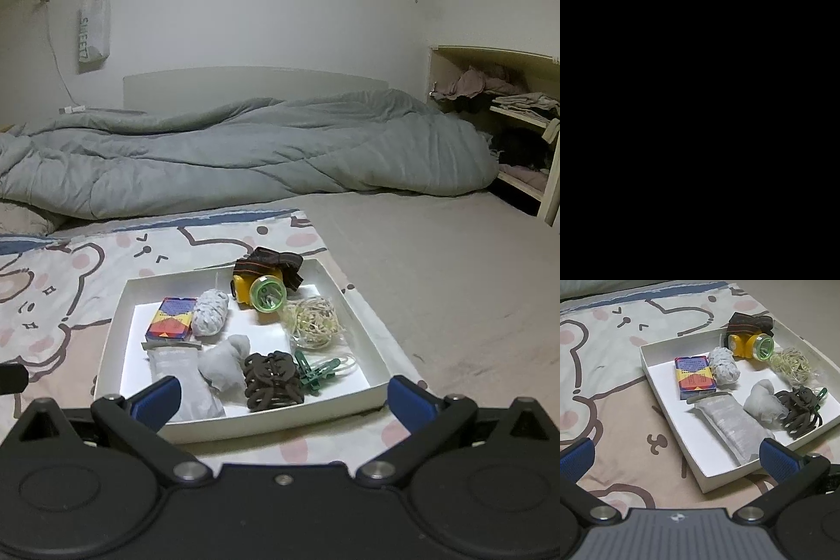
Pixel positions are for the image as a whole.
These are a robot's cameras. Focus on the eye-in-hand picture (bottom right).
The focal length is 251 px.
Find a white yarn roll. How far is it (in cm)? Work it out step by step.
Pixel: (723, 365)
Edge pixels: (711, 371), (735, 361)
Apparent size = √((735 - 711)² + (371 - 361)²) = 26 px
Real size ≈ 4.6 cm
Depth = focal length · real size / apparent size = 251 · 4.6 / 26 = 44.4 cm
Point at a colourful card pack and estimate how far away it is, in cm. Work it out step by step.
Pixel: (694, 377)
Edge pixels: (676, 379), (711, 372)
Apparent size = √((711 - 676)² + (379 - 372)²) = 36 px
Real size ≈ 6.0 cm
Depth = focal length · real size / apparent size = 251 · 6.0 / 36 = 41.8 cm
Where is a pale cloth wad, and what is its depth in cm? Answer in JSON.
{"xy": [765, 404], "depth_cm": 34.9}
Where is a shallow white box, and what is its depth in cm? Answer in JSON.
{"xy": [829, 374], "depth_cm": 41.3}
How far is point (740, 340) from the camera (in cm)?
45.9
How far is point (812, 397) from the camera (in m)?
0.346
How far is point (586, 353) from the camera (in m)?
0.489
